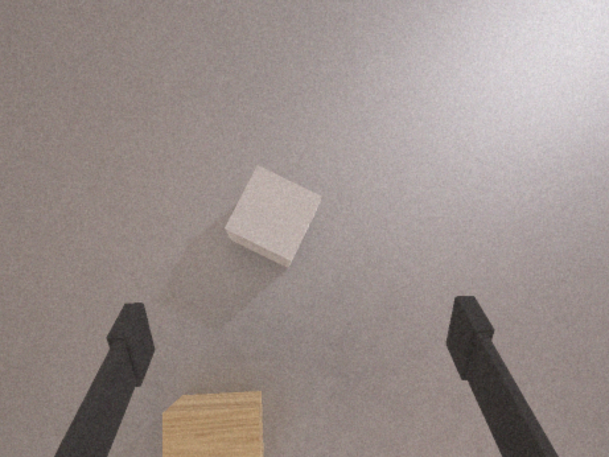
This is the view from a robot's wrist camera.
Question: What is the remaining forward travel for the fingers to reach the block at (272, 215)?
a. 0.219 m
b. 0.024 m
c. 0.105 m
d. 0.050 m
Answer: d

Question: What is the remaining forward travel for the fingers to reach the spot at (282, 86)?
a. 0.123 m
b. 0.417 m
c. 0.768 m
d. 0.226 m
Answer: a

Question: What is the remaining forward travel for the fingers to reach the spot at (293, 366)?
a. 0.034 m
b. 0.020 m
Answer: a

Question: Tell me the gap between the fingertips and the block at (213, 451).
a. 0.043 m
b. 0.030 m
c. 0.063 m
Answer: c

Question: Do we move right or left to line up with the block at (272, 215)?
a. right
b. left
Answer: b

